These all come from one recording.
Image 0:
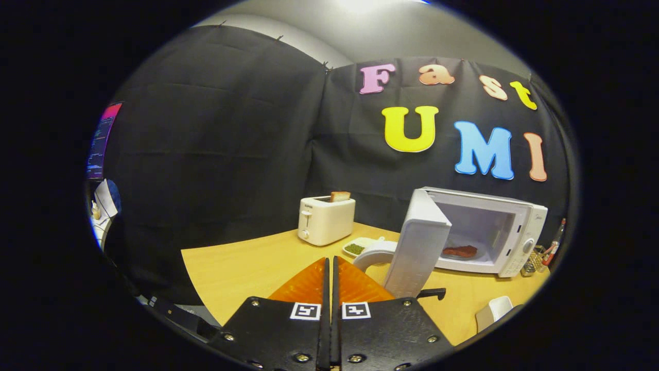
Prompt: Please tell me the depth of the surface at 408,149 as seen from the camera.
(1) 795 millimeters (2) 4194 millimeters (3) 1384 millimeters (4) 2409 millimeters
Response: (1) 795 millimeters

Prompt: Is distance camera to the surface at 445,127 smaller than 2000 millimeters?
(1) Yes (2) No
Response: (1) Yes

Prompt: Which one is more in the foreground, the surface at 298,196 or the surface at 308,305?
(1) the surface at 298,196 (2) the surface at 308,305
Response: (2) the surface at 308,305

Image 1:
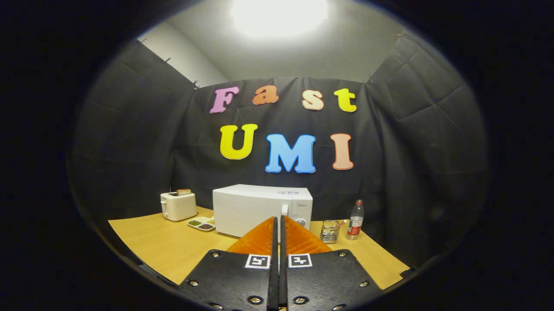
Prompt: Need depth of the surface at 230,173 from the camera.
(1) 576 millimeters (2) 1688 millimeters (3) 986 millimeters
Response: (3) 986 millimeters

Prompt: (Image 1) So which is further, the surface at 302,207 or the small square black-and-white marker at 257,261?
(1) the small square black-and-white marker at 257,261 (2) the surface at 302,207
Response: (2) the surface at 302,207

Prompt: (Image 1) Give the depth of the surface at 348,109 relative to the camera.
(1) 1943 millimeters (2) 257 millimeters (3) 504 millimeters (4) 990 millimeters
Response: (4) 990 millimeters

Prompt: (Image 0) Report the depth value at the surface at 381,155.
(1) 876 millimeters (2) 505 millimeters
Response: (1) 876 millimeters

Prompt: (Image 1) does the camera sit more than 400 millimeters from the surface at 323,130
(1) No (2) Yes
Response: (2) Yes

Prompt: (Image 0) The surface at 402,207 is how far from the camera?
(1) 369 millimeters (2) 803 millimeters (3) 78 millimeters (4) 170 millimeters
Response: (2) 803 millimeters

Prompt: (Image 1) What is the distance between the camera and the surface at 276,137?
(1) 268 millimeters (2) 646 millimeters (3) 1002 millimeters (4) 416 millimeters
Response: (3) 1002 millimeters

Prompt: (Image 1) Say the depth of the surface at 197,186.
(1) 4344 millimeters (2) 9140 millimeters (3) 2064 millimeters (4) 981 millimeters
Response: (4) 981 millimeters

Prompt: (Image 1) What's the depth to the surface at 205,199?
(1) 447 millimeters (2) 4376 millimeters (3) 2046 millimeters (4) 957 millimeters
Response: (4) 957 millimeters

